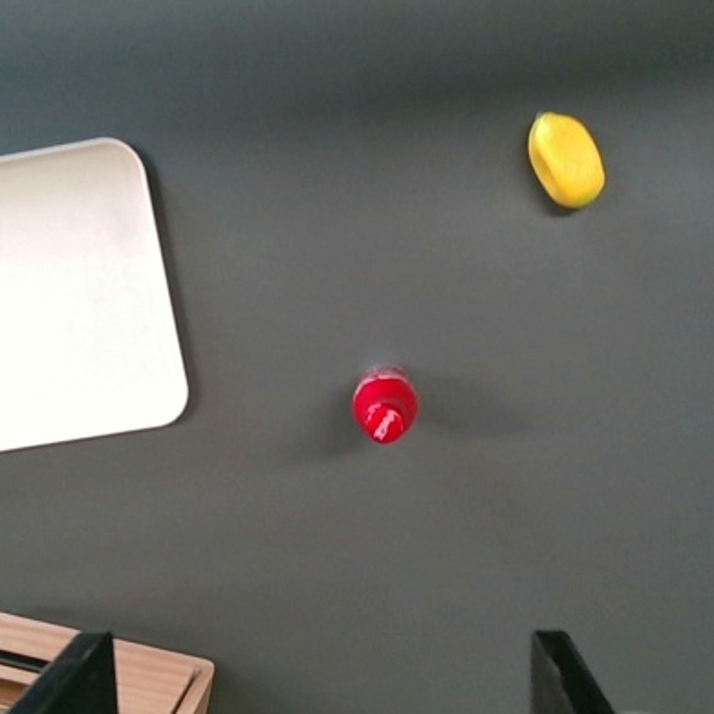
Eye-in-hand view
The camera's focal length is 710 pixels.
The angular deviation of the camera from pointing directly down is 4°.
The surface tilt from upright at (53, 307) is 90°.
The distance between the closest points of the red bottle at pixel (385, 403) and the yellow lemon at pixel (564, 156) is 0.198m.
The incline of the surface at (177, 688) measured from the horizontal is 89°.
